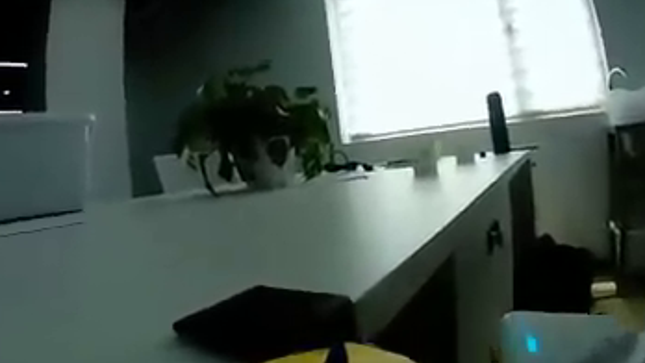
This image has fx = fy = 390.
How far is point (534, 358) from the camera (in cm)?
9.2
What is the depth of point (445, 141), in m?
2.241
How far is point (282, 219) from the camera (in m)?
0.412
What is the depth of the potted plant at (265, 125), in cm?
101.9
